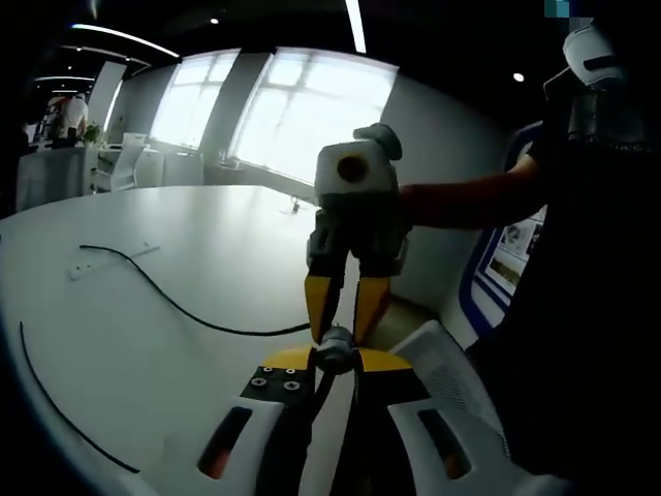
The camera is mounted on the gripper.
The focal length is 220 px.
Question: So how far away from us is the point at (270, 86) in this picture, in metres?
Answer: 2.327 metres

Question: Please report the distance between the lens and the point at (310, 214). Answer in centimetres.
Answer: 156.1 centimetres

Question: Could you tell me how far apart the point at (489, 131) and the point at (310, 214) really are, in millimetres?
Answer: 2215 millimetres

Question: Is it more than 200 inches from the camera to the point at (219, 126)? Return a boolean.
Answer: false

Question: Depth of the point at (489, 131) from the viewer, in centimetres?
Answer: 173.8 centimetres

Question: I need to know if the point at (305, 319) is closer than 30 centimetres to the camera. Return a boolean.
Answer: false

